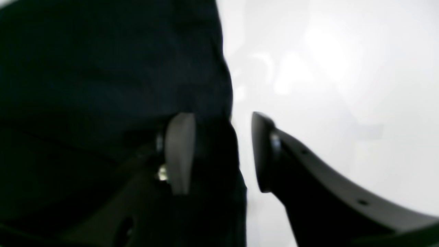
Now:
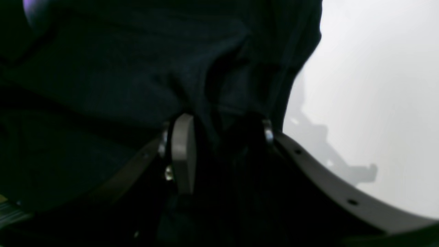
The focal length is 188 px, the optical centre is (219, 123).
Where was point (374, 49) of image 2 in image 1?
out of view
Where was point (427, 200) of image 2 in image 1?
out of view
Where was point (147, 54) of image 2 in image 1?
out of view
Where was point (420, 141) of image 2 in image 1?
out of view
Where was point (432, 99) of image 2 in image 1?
out of view
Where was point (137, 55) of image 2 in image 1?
out of view
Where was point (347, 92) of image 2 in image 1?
out of view
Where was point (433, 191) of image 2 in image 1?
out of view
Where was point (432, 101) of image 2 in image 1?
out of view
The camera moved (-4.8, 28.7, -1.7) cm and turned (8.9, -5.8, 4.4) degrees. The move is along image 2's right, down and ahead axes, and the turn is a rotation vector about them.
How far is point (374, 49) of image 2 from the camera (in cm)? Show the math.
In image 1: out of view, so can't triangulate
Estimated depth ≈ 14.9 cm
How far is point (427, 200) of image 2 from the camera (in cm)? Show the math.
In image 1: out of view, so can't triangulate
Estimated depth ≈ 14.9 cm
